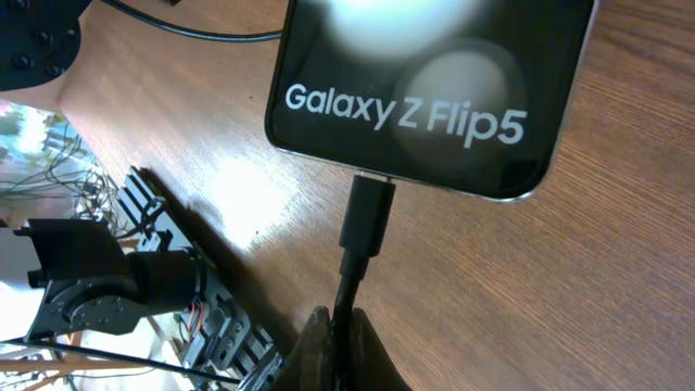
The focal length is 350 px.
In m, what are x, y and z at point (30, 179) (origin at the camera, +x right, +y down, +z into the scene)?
(-1.867, -0.086, 2.080)

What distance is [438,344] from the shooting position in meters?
0.262

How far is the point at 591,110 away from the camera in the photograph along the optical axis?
22.9cm

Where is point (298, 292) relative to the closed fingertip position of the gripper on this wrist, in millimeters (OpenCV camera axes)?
(-43, 58, 238)

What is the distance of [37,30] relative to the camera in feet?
0.492

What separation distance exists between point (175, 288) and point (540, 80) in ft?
1.137

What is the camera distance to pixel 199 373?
1.087ft

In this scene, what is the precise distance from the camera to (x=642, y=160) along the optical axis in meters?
0.212

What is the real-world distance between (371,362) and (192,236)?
406 millimetres

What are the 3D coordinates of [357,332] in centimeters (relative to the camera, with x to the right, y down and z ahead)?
(0.3, 2.9, 7.5)

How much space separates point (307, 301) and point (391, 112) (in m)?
0.272

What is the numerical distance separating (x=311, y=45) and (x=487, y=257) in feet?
0.684

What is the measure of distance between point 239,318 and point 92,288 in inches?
4.83

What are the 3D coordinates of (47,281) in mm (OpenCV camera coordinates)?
(-199, 59, 234)

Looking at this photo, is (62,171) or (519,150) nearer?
(519,150)

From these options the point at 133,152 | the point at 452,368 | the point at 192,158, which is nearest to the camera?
the point at 452,368

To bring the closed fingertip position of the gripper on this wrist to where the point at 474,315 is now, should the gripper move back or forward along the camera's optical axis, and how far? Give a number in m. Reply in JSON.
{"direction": "forward", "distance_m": 0.156}

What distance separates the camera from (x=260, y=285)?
1.176 ft

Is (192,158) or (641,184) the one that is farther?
(192,158)

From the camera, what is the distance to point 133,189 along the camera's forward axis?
464 mm

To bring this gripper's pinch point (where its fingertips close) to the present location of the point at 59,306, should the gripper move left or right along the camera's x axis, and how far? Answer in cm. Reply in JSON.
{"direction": "left", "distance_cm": 20.0}

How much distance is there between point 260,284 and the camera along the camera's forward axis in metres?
0.359

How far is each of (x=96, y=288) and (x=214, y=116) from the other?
0.235 metres

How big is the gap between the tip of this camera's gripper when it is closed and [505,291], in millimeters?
188

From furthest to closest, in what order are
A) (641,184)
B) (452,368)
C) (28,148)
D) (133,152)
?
(28,148) → (133,152) → (452,368) → (641,184)

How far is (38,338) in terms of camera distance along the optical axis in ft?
0.815

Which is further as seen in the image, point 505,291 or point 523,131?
point 505,291
